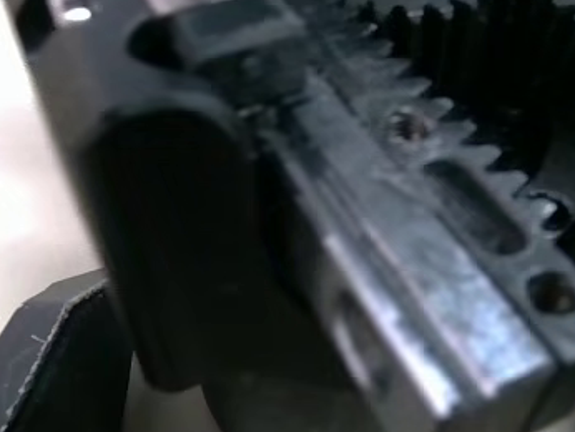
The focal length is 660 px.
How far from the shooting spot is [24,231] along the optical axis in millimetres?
112

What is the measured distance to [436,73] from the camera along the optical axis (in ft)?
0.203

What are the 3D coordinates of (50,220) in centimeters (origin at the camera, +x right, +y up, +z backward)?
(-4.0, -0.1, -11.3)

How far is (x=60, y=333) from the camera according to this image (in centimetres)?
7.2

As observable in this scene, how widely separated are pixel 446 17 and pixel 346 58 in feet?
0.034

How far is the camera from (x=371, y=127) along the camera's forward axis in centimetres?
5.3

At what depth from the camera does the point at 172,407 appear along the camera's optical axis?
3.66 inches

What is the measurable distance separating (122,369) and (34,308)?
0.067ft

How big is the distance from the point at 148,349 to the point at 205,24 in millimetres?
27

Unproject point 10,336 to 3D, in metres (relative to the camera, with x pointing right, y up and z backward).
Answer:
(-0.030, -0.013, -0.071)

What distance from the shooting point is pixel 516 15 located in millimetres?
61

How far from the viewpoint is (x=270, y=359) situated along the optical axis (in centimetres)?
6.1

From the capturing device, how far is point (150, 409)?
0.093 metres

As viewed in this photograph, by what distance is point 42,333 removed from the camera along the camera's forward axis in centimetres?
7.2

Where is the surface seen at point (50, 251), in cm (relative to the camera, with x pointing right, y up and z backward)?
(-3.9, -0.6, -10.9)

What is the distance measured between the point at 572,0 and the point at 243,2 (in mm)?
29
